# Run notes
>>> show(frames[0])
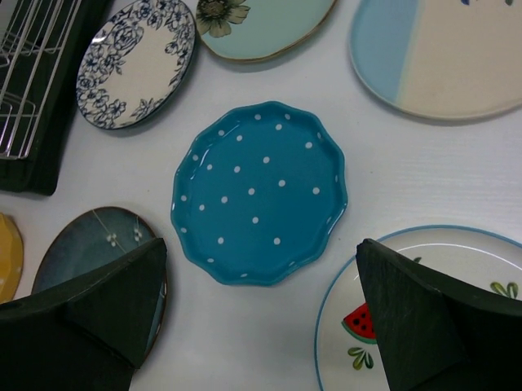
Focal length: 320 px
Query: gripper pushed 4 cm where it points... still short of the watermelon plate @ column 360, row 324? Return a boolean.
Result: false
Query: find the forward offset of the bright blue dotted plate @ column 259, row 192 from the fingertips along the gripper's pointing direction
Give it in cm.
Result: Close to 15.1 cm.
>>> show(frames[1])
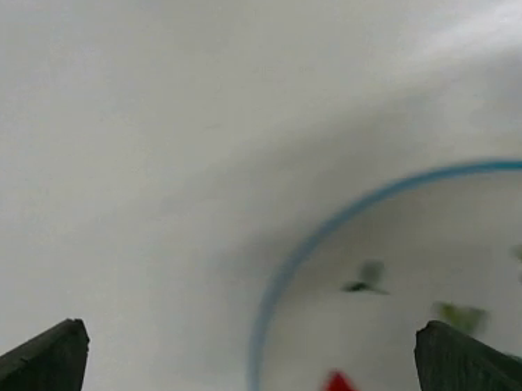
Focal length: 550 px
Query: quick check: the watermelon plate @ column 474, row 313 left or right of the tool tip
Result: Going by the photo, right.
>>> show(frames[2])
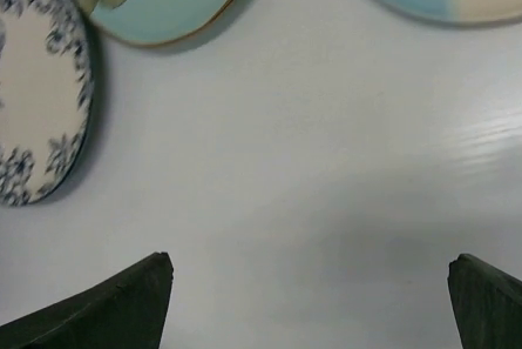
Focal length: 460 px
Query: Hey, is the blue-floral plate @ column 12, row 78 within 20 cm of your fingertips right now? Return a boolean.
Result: false
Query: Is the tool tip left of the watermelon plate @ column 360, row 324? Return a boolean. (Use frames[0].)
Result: true
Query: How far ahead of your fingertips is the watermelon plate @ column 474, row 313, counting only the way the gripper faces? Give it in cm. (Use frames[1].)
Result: Approximately 3.9 cm.
